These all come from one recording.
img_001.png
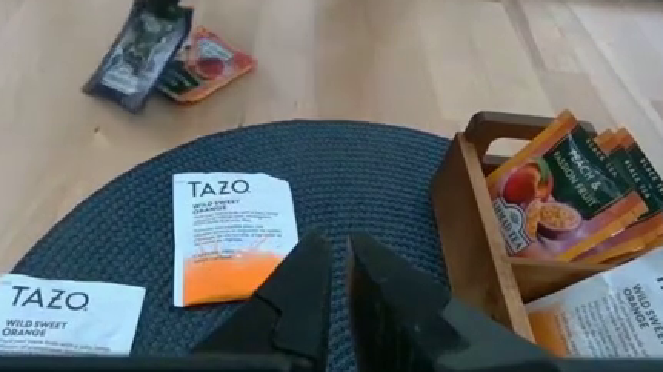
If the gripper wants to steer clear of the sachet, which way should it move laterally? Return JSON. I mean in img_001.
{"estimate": "right"}
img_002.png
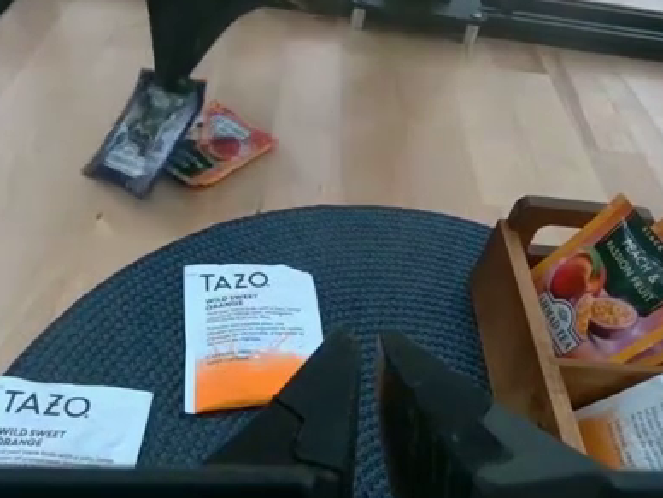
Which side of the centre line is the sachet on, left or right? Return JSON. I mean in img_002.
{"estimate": "left"}
